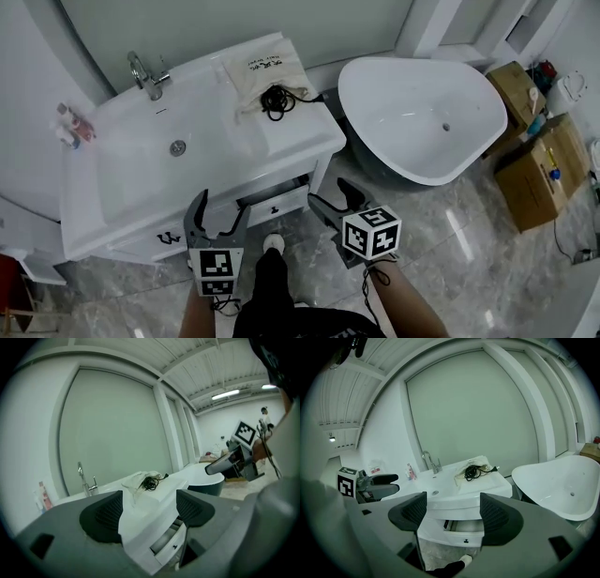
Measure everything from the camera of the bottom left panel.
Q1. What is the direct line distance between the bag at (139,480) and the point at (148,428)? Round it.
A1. Roughly 89 cm.

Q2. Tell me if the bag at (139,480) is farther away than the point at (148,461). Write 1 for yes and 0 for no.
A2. 0

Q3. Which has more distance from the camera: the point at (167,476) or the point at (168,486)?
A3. The point at (167,476).

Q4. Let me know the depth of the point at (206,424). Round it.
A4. Roughly 293 cm.

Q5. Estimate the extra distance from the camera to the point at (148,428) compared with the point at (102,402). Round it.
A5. Roughly 45 cm.

